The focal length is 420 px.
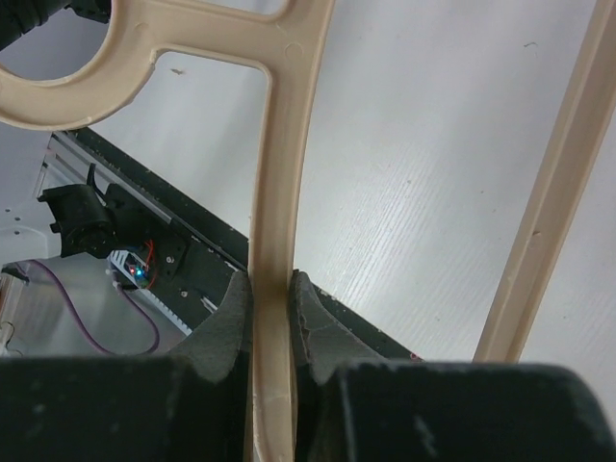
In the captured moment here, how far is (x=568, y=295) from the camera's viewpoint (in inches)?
14.56

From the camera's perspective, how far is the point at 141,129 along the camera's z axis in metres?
0.630

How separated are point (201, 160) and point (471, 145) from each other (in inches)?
13.51

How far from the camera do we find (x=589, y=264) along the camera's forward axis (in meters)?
0.363

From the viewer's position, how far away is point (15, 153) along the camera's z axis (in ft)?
2.338

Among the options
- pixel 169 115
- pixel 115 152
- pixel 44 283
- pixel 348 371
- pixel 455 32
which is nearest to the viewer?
pixel 348 371

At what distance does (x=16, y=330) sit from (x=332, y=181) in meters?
0.740

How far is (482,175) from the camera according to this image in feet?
1.317

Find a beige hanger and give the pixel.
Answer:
(280, 173)

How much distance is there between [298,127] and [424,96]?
13.26 inches

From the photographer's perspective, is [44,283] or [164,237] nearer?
[164,237]

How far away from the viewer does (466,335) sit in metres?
0.407

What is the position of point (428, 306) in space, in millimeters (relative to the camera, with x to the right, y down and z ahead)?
(119, 75, 423)

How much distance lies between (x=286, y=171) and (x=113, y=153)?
0.628m

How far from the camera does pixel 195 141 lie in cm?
57.4

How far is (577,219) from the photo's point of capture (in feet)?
1.206

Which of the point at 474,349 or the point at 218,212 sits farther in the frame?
the point at 218,212

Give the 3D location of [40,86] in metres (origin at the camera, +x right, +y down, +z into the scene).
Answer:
(-0.082, -0.045, 0.122)
